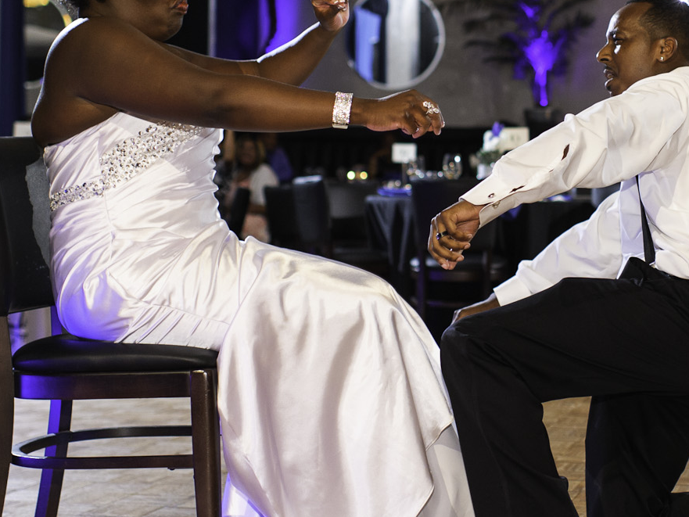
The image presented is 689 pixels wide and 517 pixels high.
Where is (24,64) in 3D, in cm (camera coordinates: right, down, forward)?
(-255, -156, 1073)

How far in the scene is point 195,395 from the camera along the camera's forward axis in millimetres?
2381

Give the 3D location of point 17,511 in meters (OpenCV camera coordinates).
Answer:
(-0.77, 0.60, 3.25)

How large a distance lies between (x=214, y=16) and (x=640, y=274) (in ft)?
35.8

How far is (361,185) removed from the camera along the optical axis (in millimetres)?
8042

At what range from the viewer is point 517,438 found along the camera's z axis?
2301 millimetres

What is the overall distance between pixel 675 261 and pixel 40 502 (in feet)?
4.63

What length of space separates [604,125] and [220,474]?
91cm

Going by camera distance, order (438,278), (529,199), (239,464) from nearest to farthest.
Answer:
(529,199)
(239,464)
(438,278)

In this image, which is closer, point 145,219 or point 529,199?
point 529,199

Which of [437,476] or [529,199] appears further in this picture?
[437,476]

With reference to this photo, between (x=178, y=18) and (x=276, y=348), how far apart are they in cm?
69

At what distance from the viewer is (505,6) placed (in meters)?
12.8

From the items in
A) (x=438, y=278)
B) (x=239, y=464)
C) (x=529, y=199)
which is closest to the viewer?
(x=529, y=199)

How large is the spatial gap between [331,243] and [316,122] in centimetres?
499

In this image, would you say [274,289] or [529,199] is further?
[274,289]

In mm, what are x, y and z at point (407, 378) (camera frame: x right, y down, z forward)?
(117, 221, 2431)

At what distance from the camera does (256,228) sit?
7913mm

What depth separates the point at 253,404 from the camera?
7.93 ft

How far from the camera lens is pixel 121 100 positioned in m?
2.41

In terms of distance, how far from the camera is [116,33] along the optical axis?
2413 millimetres

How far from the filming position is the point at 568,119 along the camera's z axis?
219 cm

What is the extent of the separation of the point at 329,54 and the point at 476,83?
1.66 meters
